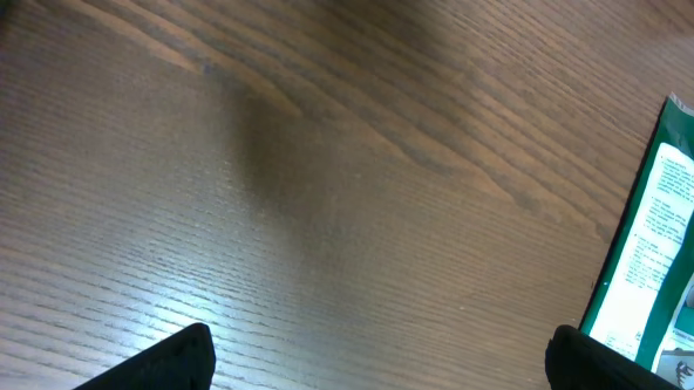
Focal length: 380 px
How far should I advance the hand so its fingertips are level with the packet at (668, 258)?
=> That'd be 19.5 centimeters.
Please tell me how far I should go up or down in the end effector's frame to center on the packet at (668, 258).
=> Go 10.2 centimeters down.
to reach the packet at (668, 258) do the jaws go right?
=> Yep.
